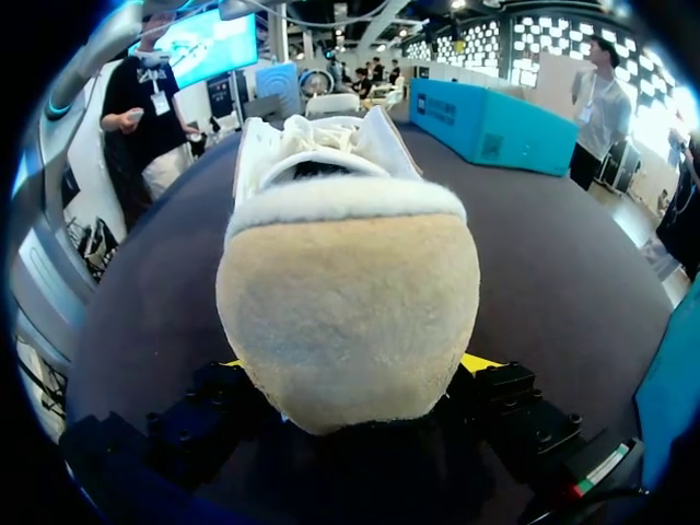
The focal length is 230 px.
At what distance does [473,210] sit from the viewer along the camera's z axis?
23.9 centimetres

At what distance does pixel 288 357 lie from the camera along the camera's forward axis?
5.6 cm

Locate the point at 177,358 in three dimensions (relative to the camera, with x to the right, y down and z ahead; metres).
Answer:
(-0.144, 0.069, 0.123)

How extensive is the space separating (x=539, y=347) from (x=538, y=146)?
0.41 meters

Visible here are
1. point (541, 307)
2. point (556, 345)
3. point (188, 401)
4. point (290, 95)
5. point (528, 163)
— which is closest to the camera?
point (188, 401)

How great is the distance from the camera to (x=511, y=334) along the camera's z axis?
5.34 inches

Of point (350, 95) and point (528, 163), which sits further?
point (350, 95)

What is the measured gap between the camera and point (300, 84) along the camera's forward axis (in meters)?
2.26

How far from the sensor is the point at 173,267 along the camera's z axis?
0.19 meters

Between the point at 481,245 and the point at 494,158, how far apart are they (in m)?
0.25

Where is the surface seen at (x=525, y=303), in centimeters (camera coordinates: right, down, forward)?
(12.9, 2.8, 15.2)

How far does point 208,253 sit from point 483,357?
0.26 m

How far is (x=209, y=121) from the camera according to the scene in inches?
104.16

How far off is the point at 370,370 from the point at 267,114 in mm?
2989

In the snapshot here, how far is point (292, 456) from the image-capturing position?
0.08 meters

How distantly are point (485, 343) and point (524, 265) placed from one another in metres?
0.10

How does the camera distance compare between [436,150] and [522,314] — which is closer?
[522,314]

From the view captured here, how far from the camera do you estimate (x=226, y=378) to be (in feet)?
0.23

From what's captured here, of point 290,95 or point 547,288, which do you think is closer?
point 547,288

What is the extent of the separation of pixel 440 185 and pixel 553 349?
0.769 feet

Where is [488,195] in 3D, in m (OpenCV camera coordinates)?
(0.165, -0.099, 0.266)

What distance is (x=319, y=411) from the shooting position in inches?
2.48

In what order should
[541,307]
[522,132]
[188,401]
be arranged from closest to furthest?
[188,401] → [541,307] → [522,132]
